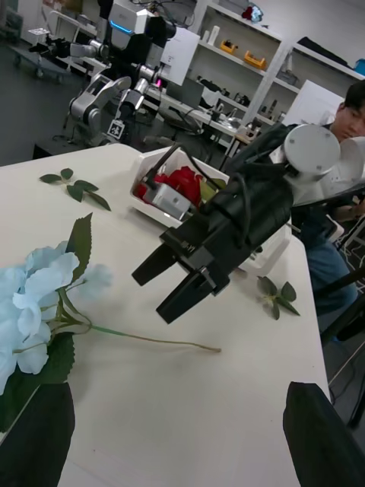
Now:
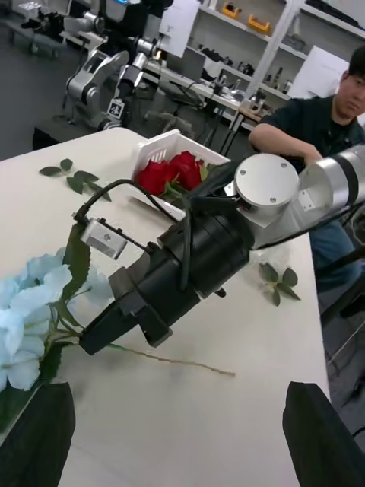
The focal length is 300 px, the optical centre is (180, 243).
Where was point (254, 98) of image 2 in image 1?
[250, 125]
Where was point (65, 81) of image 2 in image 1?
[67, 102]
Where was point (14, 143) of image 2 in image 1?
[13, 160]
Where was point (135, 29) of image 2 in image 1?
[138, 57]
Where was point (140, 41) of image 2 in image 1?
[142, 67]
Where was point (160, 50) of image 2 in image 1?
[160, 79]
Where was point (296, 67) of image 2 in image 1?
[289, 100]
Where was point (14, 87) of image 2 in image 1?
[17, 107]
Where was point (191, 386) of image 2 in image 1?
[189, 395]
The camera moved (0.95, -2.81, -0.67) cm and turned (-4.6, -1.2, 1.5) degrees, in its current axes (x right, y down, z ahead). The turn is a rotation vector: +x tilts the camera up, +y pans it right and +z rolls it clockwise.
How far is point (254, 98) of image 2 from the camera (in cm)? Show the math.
Same point in image 1: (250, 125)
Lens distortion: small
With the camera's turn undone = (250, 125) rotated by (4.6, 1.2, -1.5) degrees = (256, 94)
Shift in y = 94 - 98 = -4 px, too small to triangulate
Depth by eye ≈ 272.2 cm
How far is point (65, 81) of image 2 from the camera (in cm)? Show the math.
Same point in image 1: (67, 102)
Lens distortion: small
With the camera's turn undone = (67, 102) rotated by (4.6, 1.2, -1.5) degrees = (65, 76)
Shift in y = 76 - 81 = -5 px, too small to triangulate
Depth by eye ≈ 387.1 cm
